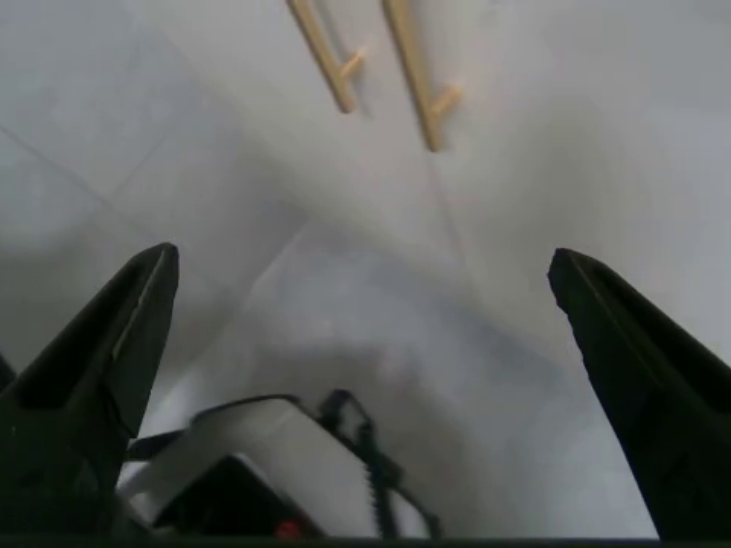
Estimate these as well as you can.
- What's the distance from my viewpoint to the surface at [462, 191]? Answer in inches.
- 18.0 inches
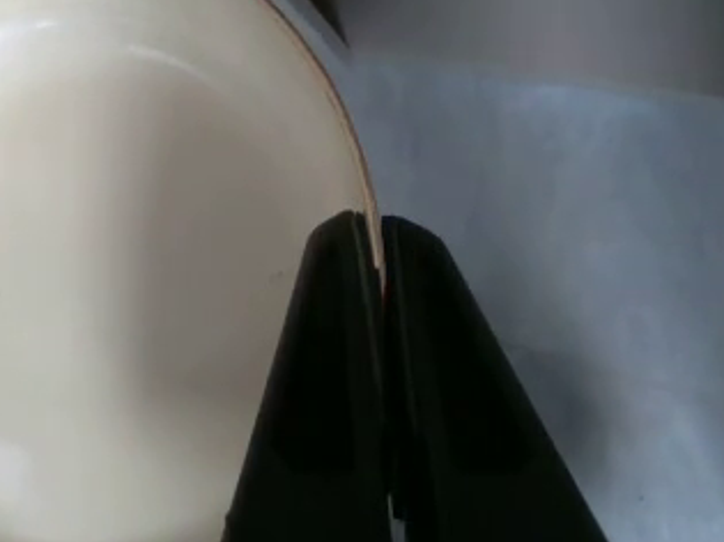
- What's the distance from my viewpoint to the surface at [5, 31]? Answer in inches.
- 6.8 inches
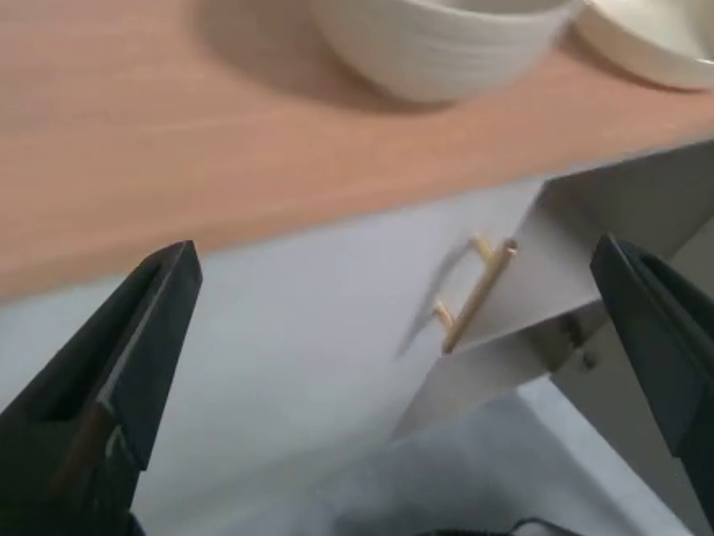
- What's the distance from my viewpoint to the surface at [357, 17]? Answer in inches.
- 9.7 inches
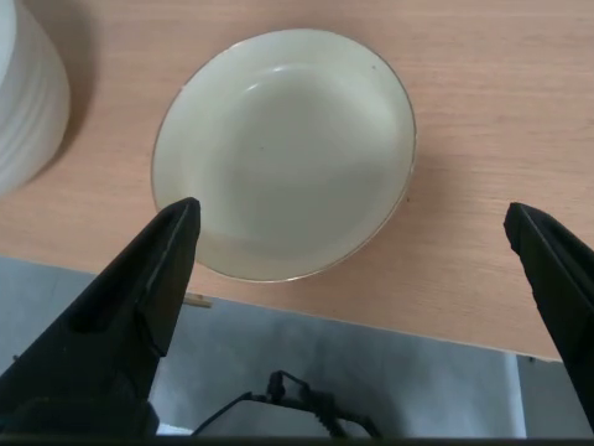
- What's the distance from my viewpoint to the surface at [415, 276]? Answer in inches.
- 8.8 inches
